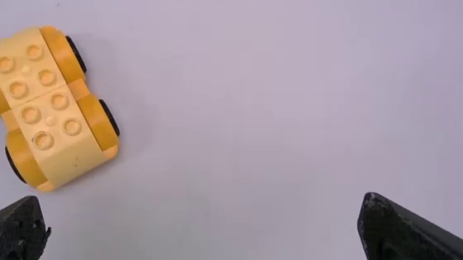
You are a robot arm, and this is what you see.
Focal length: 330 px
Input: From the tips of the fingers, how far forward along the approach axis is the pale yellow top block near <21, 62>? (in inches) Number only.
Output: 3.8
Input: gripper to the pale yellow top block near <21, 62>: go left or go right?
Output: left
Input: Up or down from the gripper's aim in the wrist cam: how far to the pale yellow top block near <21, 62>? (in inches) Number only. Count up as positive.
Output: 0.4
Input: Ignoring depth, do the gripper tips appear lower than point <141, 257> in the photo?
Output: no
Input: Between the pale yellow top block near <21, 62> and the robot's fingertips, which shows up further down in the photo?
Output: the robot's fingertips
